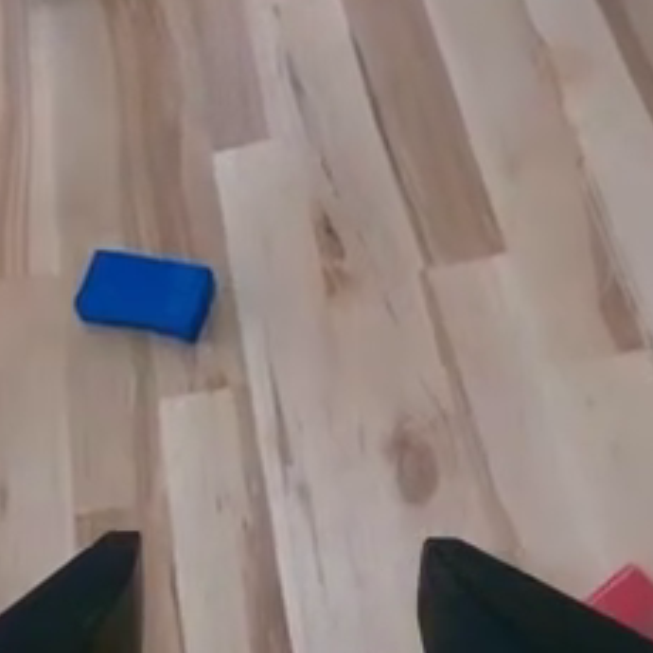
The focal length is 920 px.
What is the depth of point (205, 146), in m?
0.499
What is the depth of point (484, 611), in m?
0.086
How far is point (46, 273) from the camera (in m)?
0.480
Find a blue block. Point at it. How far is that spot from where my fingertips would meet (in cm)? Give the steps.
Where the fingertips would meet: pixel (297, 591), depth: about 11.0 cm
Blue block: pixel (146, 293), depth: about 44.4 cm
Ahead = object depth - fingertip depth = 44.4 - 11.0 = 33.4 cm
Right of the fingertips: about -4.2 cm
Down from the fingertips: about -8.5 cm
Distance = sqrt(ahead^2 + right^2 + down^2) = sqrt(33.4^2 + (-4.2)^2 + (-8.5)^2) = 34.7 cm
